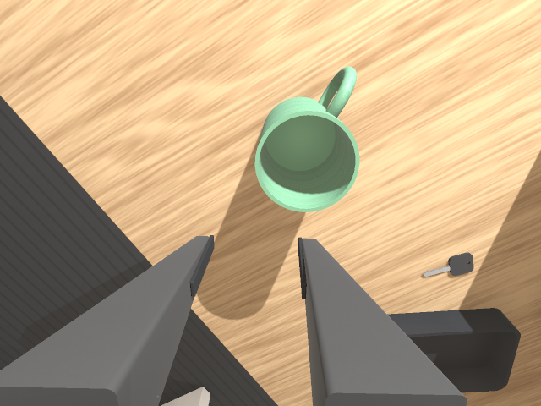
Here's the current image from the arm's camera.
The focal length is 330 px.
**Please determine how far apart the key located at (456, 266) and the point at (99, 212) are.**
114.1 cm

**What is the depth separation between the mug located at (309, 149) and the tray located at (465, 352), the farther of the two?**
10.3 cm

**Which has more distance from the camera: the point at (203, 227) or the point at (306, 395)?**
the point at (306, 395)

